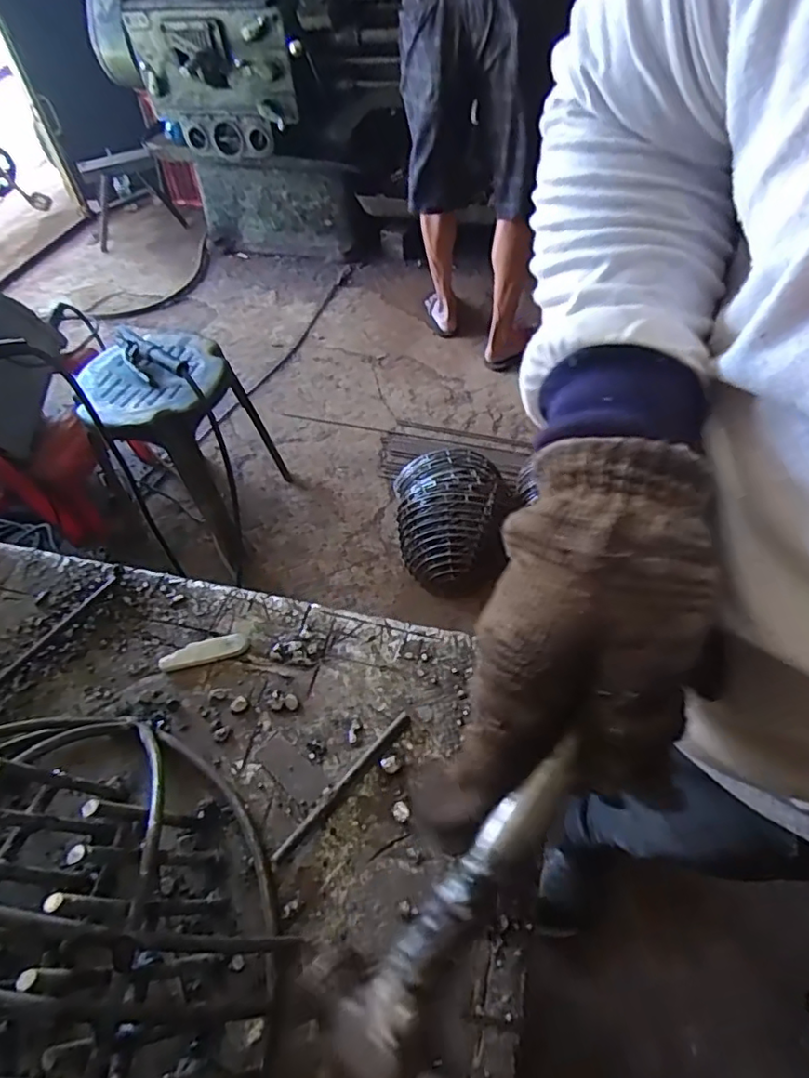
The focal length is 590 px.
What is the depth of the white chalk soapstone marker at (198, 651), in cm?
32.8
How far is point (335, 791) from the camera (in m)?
0.28
